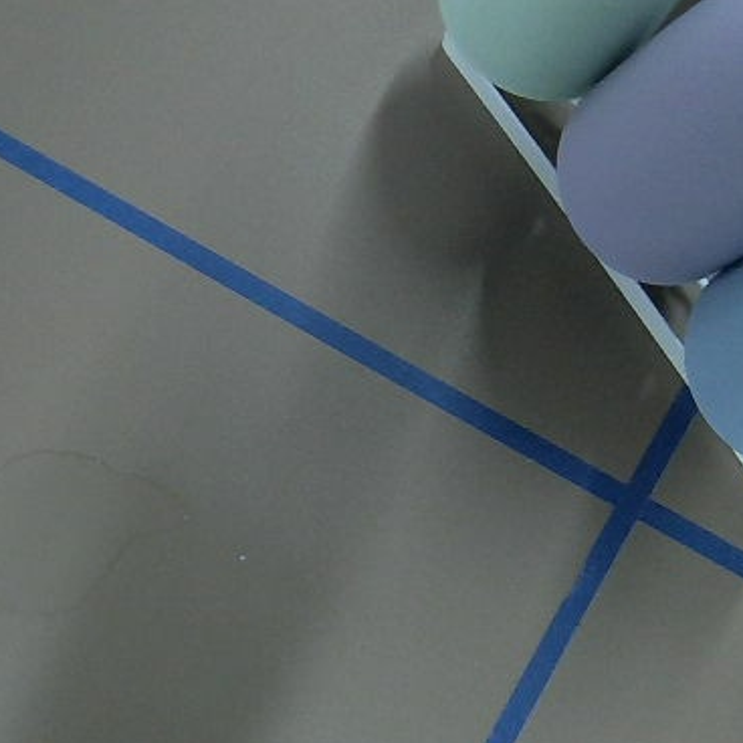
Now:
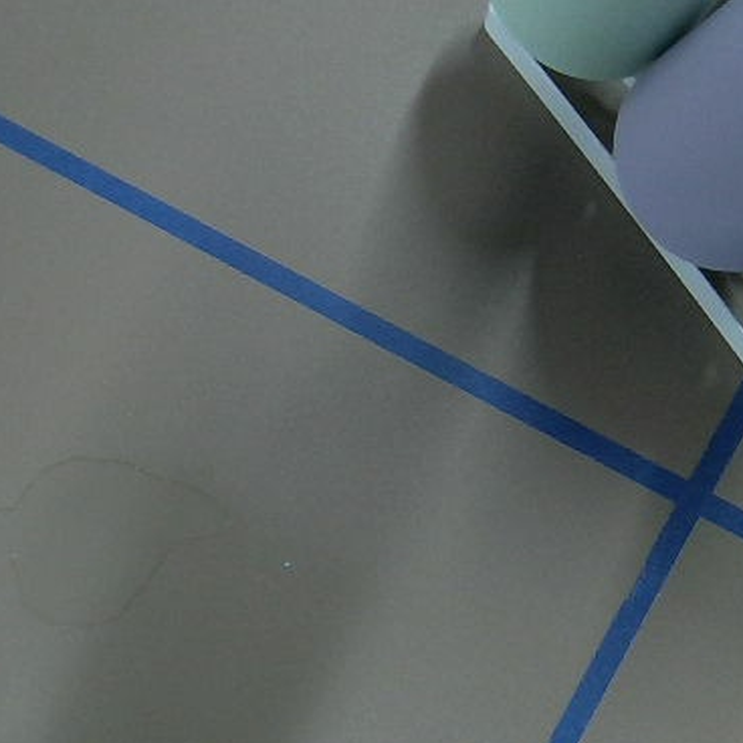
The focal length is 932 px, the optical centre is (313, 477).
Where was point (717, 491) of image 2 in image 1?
[654, 496]
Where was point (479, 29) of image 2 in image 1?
[437, 47]
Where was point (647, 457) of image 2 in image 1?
[588, 461]
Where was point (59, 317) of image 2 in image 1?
[25, 314]
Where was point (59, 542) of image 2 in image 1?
[20, 532]
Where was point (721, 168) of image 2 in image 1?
[654, 187]
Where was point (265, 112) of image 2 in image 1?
[230, 121]
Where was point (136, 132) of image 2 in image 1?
[104, 136]
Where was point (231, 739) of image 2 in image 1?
[183, 727]
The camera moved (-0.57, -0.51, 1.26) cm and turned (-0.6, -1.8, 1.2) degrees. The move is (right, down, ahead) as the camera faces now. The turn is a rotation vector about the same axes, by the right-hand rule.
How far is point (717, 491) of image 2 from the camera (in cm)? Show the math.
Same point in image 1: (654, 496)
Lens distortion: small
Corrected for the turn = (654, 496) rotated by (0.6, 1.8, -1.2) degrees = (688, 479)
Parallax in x = 688 - 717 = -29 px
Pixels from centre = 688 - 313 = 375 px
Depth = (focal length * move right - pixels from centre * move ahead) / parallax = (932 * (-0.57) - 375 * 1.26) / (-29) = (-531.24 - 472.5) / (-29) = -1003.74 / (-29) = 34.6 cm
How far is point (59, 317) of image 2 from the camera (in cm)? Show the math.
Same point in image 1: (25, 314)
Lens distortion: small
Corrected for the turn = (25, 314) rotated by (0.6, 1.8, -1.2) degrees = (53, 311)
Parallax in x = 53 - 59 = -6 px, too small to triangulate
Depth by eye: about 36.8 cm
